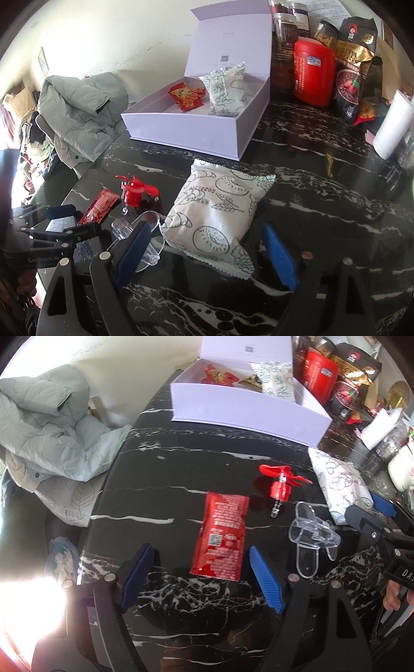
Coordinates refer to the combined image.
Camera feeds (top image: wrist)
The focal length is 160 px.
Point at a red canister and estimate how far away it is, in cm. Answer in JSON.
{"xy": [313, 73], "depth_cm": 22.2}
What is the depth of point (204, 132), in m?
0.19
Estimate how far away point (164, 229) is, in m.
0.12
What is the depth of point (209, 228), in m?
0.11
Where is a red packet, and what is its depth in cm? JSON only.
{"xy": [187, 95], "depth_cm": 31.2}
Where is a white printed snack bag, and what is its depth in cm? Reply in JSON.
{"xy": [216, 214], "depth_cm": 11.0}
